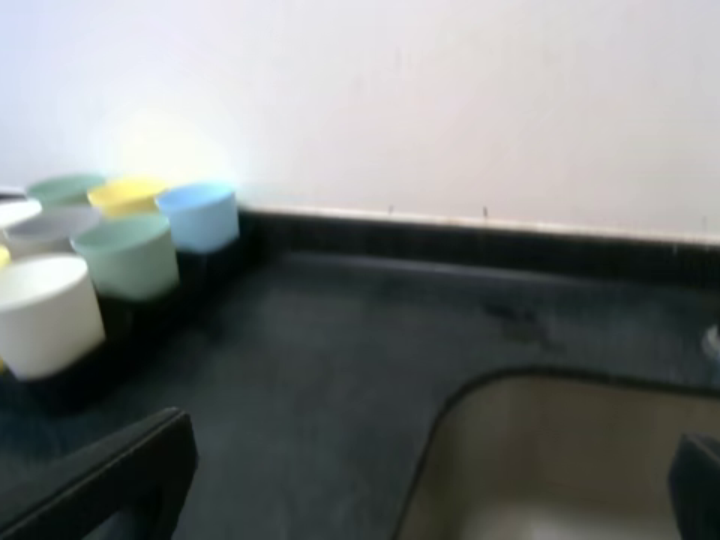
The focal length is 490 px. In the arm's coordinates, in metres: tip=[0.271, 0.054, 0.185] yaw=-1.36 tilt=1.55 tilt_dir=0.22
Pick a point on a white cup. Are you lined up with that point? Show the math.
White cup: pixel (35, 314)
Where the gripper would land if lowered vertically: below the picture
Gap right in the picture ~ -0.277 m
Gap up in the picture ~ 0.196 m
Picture right, in the arm's axes = (cos(yaw), sin(yaw)) = (cos(-1.36), sin(-1.36)) = (0.209, -0.978)
Picture up, in the arm's axes = (-sin(yaw), cos(yaw)) = (0.978, 0.209)
Move = gap right * picture right + gap up * picture up = -0.277 * (0.209, -0.978) + 0.196 * (0.978, 0.209) = (0.134, 0.312) m
New position = tip + move = (0.271, 0.054) + (0.134, 0.312) = (0.405, 0.366) m
Distance to move = sqrt(0.134**2 + 0.312**2) = 0.340 m
Lined up (within 0.02 m)? 0.340 >= 0.02, so no
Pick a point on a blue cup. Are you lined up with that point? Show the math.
Blue cup: pixel (203, 213)
Where the gripper would land if lowered vertically: below the picture
Gap right in the picture ~ -0.236 m
Gap up in the picture ~ 0.368 m
Picture right, in the arm's axes = (cos(yaw), sin(yaw)) = (cos(-1.36), sin(-1.36)) = (0.209, -0.978)
Picture up, in the arm's axes = (-sin(yaw), cos(yaw)) = (0.978, 0.209)
Move = gap right * picture right + gap up * picture up = -0.236 * (0.209, -0.978) + 0.368 * (0.978, 0.209) = (0.311, 0.308) m
New position = tip + move = (0.271, 0.054) + (0.311, 0.308) = (0.582, 0.362) m
Distance to move = sqrt(0.311**2 + 0.308**2) = 0.438 m
Lined up (within 0.02 m)? 0.438 >= 0.02, so no
